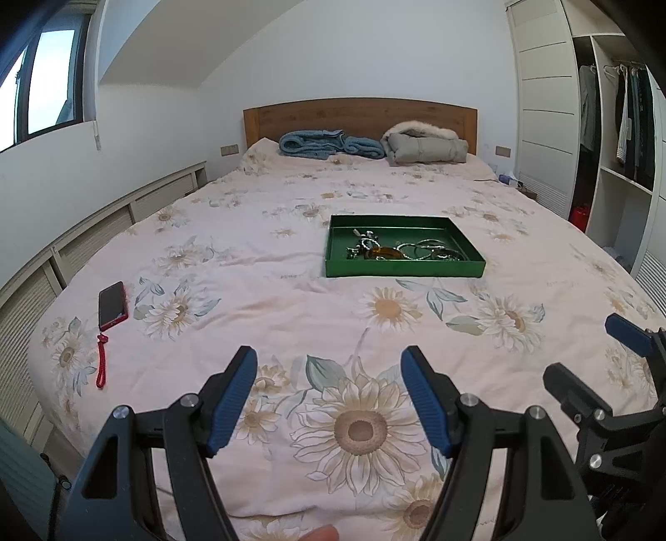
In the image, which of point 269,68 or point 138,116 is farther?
point 269,68

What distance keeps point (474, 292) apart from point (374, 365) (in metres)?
0.234

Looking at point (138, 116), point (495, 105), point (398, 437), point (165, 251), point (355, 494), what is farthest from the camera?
point (495, 105)

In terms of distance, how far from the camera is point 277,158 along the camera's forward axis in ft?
4.892

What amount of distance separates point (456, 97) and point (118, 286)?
2340 millimetres

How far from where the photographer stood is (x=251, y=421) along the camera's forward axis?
0.237m

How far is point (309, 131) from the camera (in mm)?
1489

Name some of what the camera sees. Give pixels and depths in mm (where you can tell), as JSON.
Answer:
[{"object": "red case", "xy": [111, 305], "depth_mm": 403}, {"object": "grey coat", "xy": [425, 145], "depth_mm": 1311}, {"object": "blue blanket", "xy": [324, 143], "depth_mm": 1484}, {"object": "pink sunflower cover", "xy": [291, 291], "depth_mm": 419}, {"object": "red strap", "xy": [101, 362]}, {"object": "wardrobe", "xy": [615, 124]}]

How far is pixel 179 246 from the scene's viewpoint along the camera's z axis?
2.011 feet

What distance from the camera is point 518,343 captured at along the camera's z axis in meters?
0.283

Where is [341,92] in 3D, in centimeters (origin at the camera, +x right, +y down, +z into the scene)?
(9.1, -143.9, 157.0)

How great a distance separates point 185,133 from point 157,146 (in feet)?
1.204

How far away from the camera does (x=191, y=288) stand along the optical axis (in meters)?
0.452

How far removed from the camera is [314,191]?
96.3cm

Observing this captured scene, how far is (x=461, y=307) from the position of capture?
0.361 metres

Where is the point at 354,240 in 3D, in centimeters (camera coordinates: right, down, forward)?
(5.4, -9.0, 56.4)

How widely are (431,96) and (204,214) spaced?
6.066ft

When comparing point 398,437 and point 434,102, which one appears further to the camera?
point 434,102
